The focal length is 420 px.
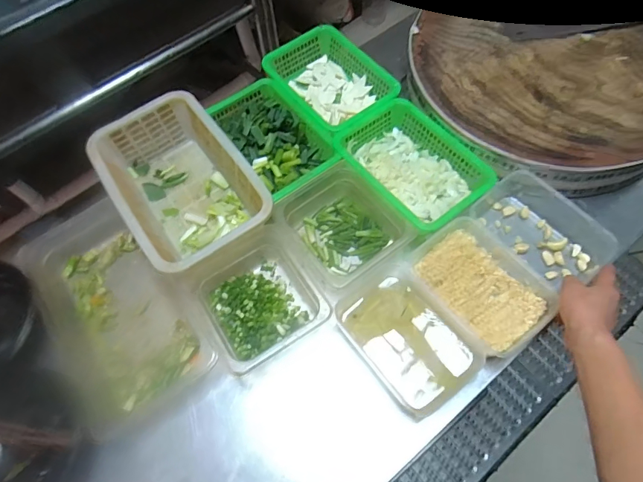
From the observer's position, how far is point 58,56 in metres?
0.889

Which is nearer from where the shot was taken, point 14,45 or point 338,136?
point 338,136

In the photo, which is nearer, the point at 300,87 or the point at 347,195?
the point at 347,195

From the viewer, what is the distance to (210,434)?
21.26 inches

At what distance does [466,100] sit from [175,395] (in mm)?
603

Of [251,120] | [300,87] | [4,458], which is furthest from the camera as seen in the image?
[300,87]

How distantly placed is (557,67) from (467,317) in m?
0.429

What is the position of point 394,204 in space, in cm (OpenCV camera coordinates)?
(10.8, -5.5, 63.0)

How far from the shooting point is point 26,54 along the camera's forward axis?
2.770 feet

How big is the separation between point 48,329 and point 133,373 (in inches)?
5.05

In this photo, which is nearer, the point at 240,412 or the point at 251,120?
the point at 240,412

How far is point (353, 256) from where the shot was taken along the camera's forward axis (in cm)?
63.9

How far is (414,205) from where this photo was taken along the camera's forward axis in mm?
670

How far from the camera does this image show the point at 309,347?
570 mm

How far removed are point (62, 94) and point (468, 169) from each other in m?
0.892

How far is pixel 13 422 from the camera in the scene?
52.7 centimetres

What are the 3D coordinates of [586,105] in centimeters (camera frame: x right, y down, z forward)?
(40.4, -20.6, 64.5)

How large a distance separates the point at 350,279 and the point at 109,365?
0.353m

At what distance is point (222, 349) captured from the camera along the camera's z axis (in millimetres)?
565

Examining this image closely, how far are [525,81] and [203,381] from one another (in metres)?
0.652

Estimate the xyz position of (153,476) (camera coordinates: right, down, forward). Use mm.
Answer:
(-208, 292, 525)

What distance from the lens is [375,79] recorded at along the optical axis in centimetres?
73.7

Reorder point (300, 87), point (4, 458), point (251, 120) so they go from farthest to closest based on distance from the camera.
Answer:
1. point (300, 87)
2. point (251, 120)
3. point (4, 458)
